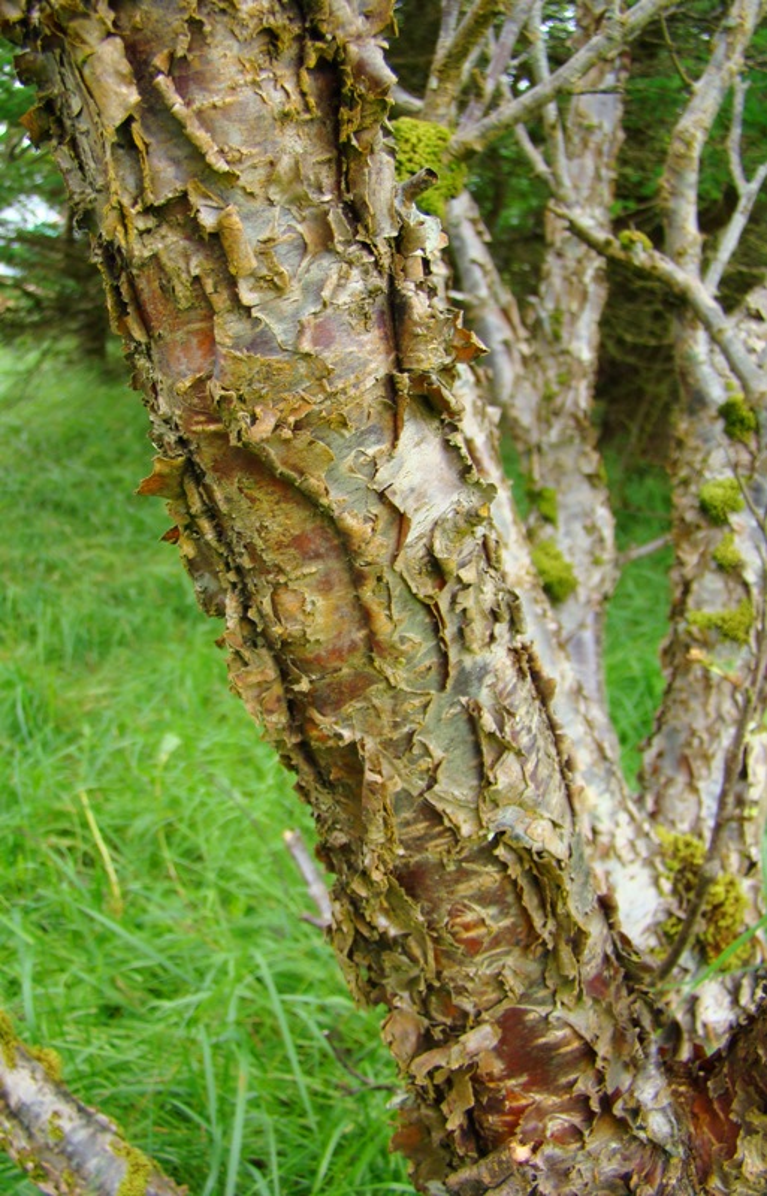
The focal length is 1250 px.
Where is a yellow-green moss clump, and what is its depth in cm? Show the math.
Position in the image: (716, 899)
Endpoints: (663, 827), (742, 965)
Apparent size = √((742 − 663)² + (965 − 827)²) = 159 px
Physical size ≈ 7.5 cm
Distance from the camera = focal length × physical size / apparent size = 1250 × 7.5 / 159 = 59.0 cm
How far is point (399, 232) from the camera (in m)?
0.376
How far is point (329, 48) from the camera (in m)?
0.353
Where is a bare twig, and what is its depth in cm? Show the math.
Position in the image: (310, 879)
Endpoints: (292, 831), (328, 926)
Apparent size = √((328 − 292)² + (926 − 831)²) = 102 px
Physical size ≈ 5.3 cm
Distance from the camera = focal length × physical size / apparent size = 1250 × 5.3 / 102 = 65.0 cm
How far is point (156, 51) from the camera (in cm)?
34.2
